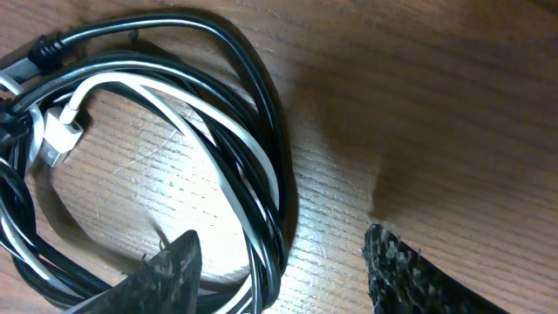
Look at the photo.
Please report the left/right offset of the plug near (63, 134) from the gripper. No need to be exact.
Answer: Probably 84mm left.
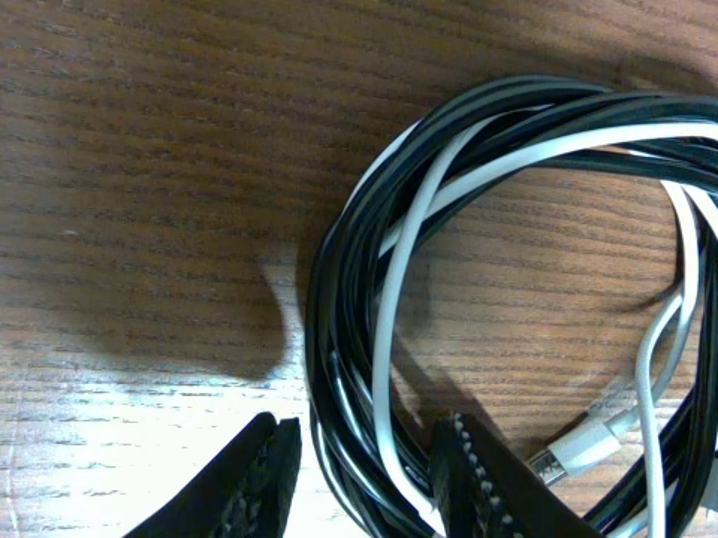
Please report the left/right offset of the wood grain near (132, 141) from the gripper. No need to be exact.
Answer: Probably 41mm left.
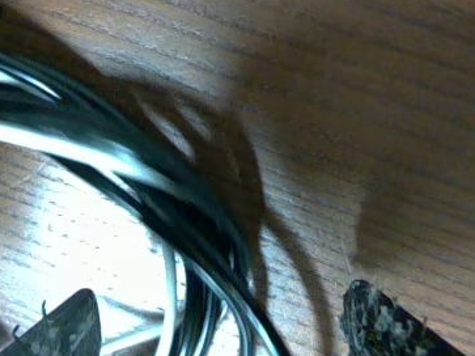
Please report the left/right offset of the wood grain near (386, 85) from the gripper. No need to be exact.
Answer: Probably 39mm right.
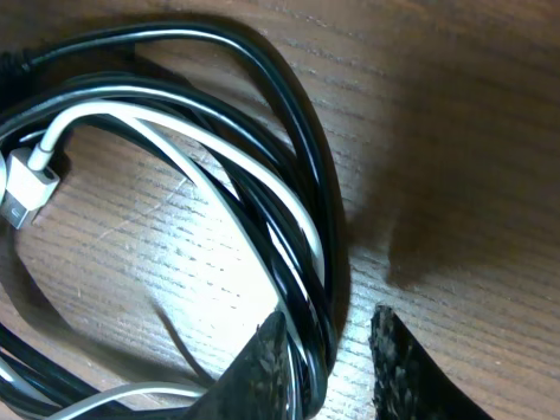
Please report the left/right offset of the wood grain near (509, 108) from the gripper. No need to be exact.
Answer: Probably 44mm right.
